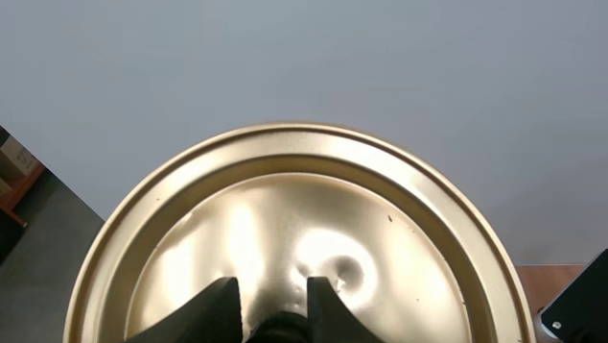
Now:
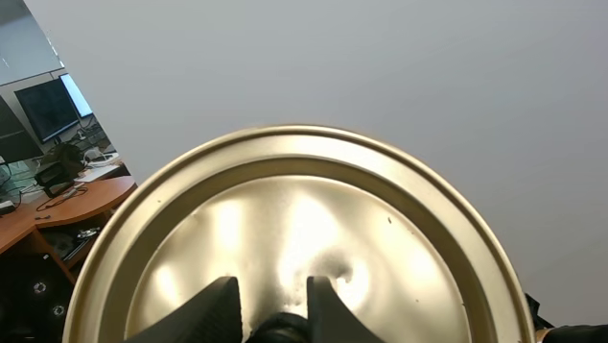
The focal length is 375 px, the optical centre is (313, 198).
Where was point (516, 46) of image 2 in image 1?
out of view
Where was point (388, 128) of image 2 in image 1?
[340, 0]
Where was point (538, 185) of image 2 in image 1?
[539, 95]
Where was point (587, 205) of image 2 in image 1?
[594, 122]
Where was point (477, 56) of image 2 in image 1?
out of view
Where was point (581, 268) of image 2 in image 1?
[562, 196]
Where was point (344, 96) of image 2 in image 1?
out of view
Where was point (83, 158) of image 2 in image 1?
out of view
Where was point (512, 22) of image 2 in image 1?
out of view
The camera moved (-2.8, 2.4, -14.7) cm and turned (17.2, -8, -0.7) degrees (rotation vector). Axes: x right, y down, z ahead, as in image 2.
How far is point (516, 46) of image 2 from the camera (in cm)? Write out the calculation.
Match in image 1: out of view, so can't triangulate
Depth ≈ 39.8 cm
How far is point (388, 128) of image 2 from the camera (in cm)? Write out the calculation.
Match in image 1: (340, 0)
Lens distortion: small
Without the rotation = (340, 0) rotated by (-17.2, 8, 0.7) degrees = (390, 126)
Disparity in x = 390 - 388 = 2 px, too small to triangulate
Depth ≈ 47.3 cm
